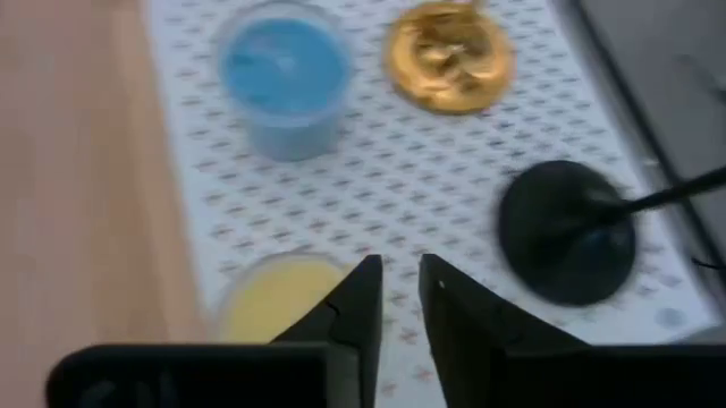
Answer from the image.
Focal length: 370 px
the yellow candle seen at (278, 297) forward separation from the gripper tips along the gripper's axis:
31 mm.
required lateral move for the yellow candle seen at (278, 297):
Left.
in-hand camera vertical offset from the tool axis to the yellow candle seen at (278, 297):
Down: 32 mm.
